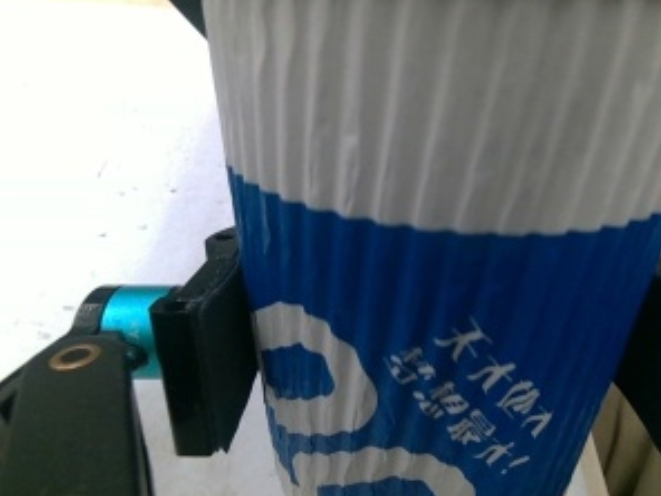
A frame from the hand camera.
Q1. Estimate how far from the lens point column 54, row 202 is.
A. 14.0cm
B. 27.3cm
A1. B. 27.3cm

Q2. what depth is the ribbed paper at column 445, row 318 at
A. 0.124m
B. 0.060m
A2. B. 0.060m

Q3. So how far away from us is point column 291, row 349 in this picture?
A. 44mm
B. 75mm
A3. B. 75mm

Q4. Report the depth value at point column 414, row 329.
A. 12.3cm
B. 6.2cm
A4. B. 6.2cm

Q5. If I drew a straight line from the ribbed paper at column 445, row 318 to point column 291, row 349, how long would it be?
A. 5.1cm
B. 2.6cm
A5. B. 2.6cm

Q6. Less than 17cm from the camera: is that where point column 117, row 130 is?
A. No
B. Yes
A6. A. No

